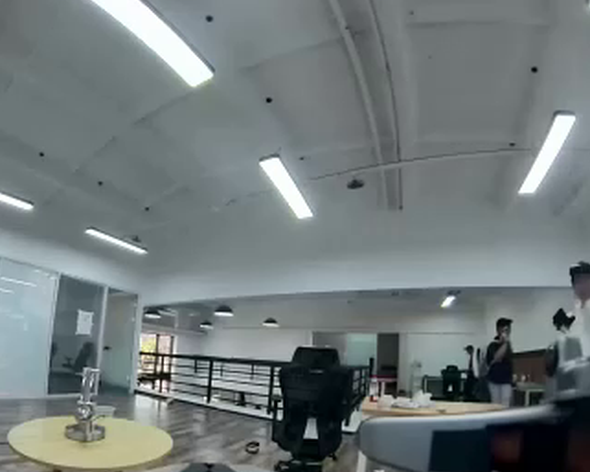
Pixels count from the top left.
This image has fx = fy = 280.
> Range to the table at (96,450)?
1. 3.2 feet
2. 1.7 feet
2
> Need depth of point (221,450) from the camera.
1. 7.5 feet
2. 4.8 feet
1
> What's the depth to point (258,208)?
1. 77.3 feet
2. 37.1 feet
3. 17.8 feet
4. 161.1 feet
3
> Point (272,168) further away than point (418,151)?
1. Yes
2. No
2
